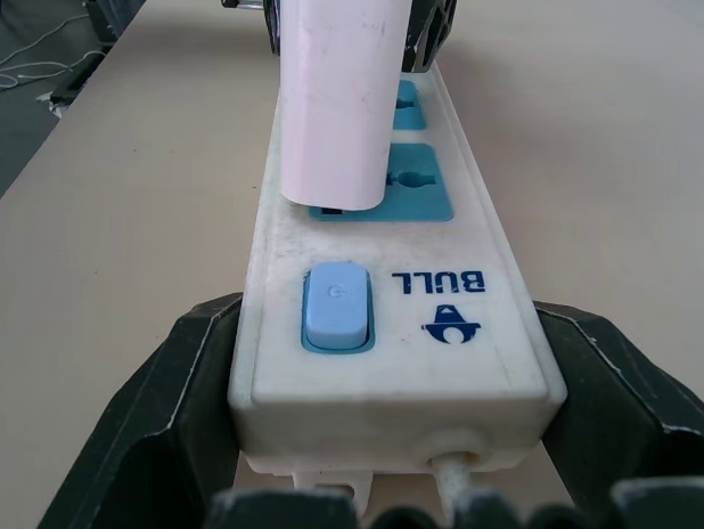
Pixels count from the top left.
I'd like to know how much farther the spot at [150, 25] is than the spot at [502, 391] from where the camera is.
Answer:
Estimated 191 millimetres.
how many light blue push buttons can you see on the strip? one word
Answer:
One
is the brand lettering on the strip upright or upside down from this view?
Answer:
The lettering is upside down.
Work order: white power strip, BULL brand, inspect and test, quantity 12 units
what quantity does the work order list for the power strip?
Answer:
12 units
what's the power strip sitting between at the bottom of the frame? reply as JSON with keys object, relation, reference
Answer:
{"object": "power strip", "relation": "between", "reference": "black gripper jaws"}
